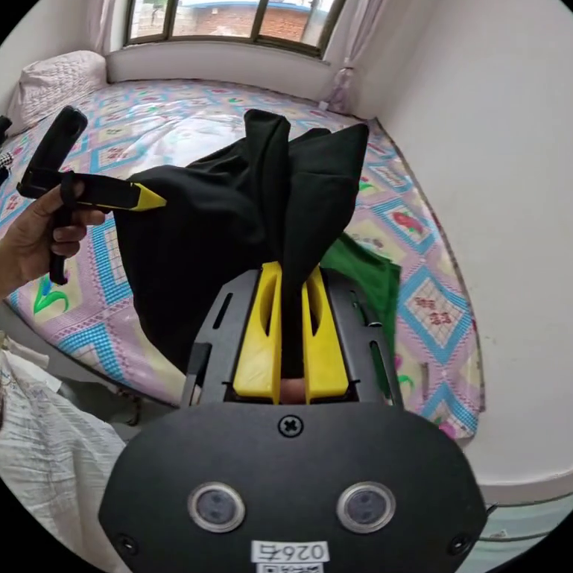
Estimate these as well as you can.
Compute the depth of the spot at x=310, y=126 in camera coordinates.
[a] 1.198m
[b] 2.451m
[a] 1.198m
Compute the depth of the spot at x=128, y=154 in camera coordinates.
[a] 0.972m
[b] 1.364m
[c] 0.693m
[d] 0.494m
[c] 0.693m
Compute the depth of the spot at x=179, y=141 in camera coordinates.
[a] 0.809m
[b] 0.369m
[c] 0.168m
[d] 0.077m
[a] 0.809m
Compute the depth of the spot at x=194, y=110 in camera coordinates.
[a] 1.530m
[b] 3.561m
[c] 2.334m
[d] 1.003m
[d] 1.003m
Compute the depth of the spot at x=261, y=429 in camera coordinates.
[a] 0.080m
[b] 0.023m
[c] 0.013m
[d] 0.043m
[a] 0.080m
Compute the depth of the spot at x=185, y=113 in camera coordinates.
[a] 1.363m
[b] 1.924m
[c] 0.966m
[c] 0.966m
